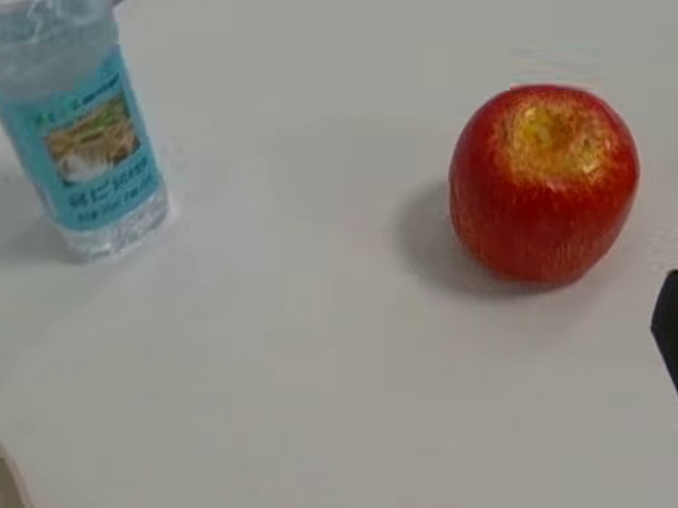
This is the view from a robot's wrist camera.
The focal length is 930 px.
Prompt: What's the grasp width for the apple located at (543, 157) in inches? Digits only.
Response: 2.9

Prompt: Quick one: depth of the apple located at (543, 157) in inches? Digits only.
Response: 14.7

